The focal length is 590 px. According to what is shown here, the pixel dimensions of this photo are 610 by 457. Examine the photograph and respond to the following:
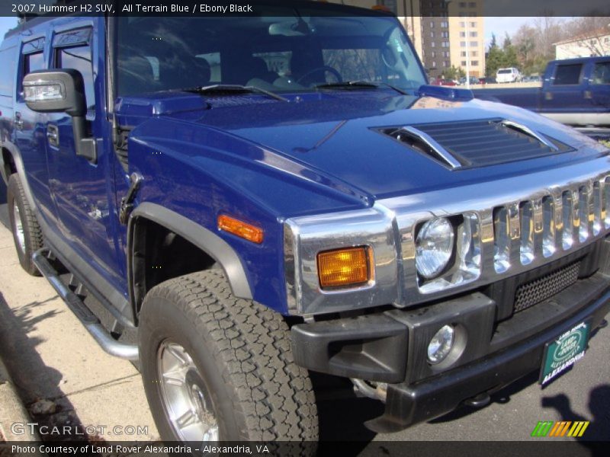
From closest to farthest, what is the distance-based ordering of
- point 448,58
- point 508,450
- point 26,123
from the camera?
point 508,450
point 26,123
point 448,58

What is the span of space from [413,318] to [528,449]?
1341 mm

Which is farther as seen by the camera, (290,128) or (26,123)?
(26,123)

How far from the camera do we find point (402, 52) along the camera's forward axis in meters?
3.94

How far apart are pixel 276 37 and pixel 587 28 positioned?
33.5 meters

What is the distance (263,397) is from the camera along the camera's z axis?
6.22 feet

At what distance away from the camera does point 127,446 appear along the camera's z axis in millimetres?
2781

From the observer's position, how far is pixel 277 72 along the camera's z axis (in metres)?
3.26

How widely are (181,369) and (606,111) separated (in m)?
12.5

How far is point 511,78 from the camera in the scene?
5353cm

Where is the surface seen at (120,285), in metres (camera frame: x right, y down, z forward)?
(-0.97, 0.30, 3.09)

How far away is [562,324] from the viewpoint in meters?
2.34

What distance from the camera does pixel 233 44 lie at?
10.5 ft

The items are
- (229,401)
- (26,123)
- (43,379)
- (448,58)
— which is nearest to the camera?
(229,401)

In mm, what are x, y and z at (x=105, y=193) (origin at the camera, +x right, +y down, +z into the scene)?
(-997, -177, 2947)

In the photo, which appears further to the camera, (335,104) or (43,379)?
(43,379)

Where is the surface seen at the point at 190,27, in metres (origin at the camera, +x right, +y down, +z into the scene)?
(-0.61, -1.06, 3.12)

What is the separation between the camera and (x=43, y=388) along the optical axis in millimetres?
3324

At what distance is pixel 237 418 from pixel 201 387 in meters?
0.38

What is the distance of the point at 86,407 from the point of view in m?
3.12

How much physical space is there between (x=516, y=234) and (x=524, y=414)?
52.9 inches

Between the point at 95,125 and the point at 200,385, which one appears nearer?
the point at 200,385

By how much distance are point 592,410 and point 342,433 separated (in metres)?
1.28
